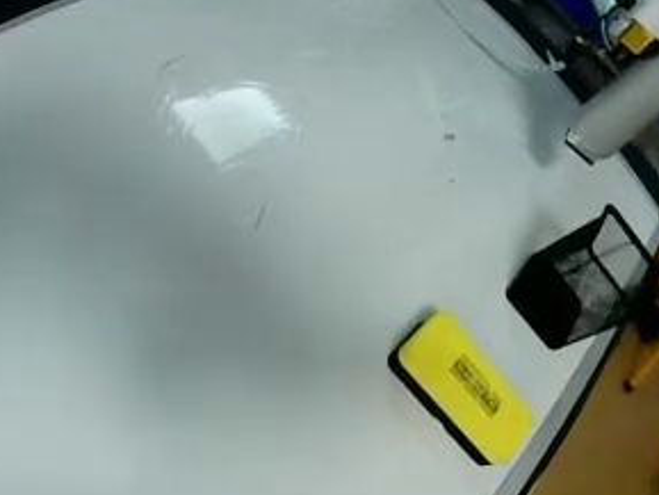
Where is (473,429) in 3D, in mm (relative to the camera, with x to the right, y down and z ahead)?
(93, 117, 286)

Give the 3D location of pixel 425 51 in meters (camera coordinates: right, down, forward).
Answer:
(0.099, -0.229, 0.512)

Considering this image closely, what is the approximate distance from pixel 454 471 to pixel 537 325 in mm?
152

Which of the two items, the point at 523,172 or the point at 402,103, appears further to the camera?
the point at 523,172

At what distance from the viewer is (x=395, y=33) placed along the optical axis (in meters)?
0.507

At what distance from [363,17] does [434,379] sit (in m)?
0.407

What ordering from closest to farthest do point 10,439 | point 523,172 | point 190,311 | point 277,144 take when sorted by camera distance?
point 10,439
point 190,311
point 277,144
point 523,172

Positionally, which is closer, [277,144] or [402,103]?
[277,144]

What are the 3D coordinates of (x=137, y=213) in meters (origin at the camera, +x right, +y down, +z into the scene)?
(-0.125, -0.028, 0.301)

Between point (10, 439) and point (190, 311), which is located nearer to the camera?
point (10, 439)

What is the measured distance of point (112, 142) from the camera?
0.319 m

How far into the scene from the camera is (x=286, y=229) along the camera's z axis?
0.334m

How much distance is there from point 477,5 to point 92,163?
0.586m

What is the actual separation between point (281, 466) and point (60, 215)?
214 millimetres

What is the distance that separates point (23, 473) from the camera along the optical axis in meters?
0.204

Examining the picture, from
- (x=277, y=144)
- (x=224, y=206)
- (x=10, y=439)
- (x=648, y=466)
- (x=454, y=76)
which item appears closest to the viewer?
(x=10, y=439)

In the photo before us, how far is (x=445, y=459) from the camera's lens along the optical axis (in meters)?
0.295

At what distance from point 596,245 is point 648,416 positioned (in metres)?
1.671

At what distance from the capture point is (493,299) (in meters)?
0.377

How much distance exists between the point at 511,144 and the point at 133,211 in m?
0.383

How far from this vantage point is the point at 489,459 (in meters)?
0.286

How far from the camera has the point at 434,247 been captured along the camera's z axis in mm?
377

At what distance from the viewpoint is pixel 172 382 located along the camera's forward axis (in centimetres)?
25.9
